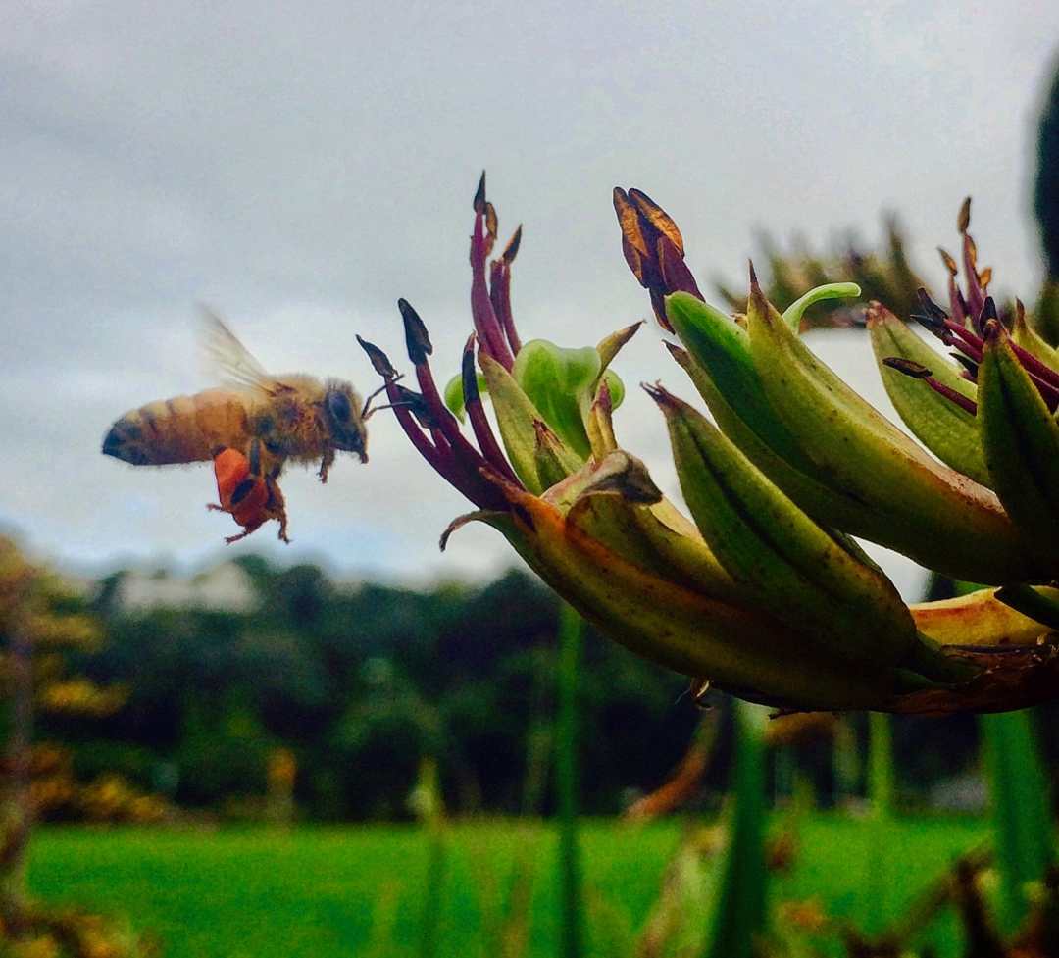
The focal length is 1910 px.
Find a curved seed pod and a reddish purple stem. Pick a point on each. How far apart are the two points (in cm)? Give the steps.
Curved seed pod: at (684, 620), depth ≈ 10.7 cm
Reddish purple stem: at (483, 300), depth ≈ 11.5 cm
Difference across the image ≈ 2.2 cm
Depth difference = 11.5 - 10.7 = 0.8 cm
Total distance = √(difference across the image² + depth difference²) = √(2.2² + 0.8²) = 2.3 cm
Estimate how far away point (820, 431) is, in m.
0.109
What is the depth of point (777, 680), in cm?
10.8
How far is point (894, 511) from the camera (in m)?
0.109
